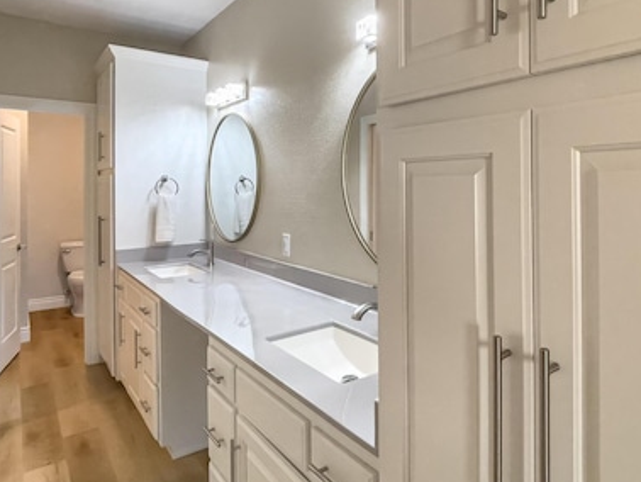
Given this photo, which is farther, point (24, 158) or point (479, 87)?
point (24, 158)

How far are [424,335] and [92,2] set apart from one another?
344 centimetres

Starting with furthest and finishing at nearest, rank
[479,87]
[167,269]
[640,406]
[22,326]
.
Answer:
[22,326] > [167,269] > [479,87] > [640,406]

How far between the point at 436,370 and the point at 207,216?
10.1ft

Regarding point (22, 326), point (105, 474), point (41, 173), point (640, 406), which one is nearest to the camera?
point (640, 406)

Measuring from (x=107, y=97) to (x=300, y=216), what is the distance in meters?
1.96

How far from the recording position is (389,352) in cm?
89

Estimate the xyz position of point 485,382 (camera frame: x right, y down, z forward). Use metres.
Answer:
(0.26, 0.21, 0.71)

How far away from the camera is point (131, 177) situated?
3.43m

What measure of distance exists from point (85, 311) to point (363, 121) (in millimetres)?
3113

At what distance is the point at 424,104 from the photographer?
773 millimetres

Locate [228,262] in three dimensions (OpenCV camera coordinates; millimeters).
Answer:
(-598, 118, 3278)

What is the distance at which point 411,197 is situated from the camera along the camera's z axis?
807 mm

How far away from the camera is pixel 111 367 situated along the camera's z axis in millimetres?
3716

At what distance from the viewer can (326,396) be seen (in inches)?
47.1

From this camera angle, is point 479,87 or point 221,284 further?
point 221,284

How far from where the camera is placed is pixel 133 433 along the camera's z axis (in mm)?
2960

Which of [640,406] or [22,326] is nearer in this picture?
[640,406]

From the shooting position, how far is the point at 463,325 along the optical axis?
28.8 inches

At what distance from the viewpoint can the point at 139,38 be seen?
154 inches

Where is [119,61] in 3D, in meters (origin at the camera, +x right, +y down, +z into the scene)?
(-1.37, -1.26, 3.26)

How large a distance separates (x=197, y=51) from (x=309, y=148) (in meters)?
2.00

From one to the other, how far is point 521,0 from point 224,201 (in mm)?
2894
